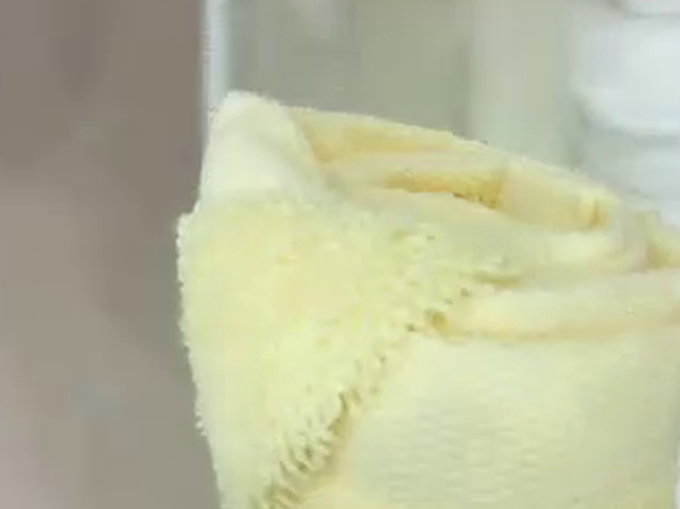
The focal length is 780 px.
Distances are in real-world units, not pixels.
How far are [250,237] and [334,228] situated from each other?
0.01m

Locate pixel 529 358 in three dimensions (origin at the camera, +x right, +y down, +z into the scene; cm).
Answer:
(2.1, 1.1, 8.4)

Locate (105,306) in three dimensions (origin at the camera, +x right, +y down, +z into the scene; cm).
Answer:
(-10.7, 2.2, 34.3)

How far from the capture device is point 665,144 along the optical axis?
0.645 feet

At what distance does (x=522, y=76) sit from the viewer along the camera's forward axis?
0.908 feet

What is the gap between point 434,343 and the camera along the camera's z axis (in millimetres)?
84

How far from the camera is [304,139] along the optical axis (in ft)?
0.38

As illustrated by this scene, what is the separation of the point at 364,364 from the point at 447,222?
0.88 inches

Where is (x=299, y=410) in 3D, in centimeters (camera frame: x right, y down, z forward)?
(-0.5, 1.8, 8.9)

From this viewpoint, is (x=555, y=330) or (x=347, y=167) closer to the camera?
(x=555, y=330)

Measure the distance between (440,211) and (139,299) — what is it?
10.24 inches

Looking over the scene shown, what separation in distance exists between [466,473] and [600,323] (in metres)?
0.02

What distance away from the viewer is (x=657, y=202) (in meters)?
0.20

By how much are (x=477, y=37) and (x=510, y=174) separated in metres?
0.17

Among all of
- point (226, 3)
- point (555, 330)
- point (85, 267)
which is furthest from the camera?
point (85, 267)

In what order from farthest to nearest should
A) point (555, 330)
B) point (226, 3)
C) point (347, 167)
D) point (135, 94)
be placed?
point (135, 94), point (226, 3), point (347, 167), point (555, 330)

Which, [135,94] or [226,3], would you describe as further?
[135,94]

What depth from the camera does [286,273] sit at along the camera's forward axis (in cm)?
9.3

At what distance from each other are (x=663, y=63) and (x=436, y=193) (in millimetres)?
111

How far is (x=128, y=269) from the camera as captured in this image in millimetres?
334

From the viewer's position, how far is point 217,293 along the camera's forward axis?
0.10m

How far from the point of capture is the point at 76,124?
0.31 meters

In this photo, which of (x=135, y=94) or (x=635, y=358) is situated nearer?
(x=635, y=358)
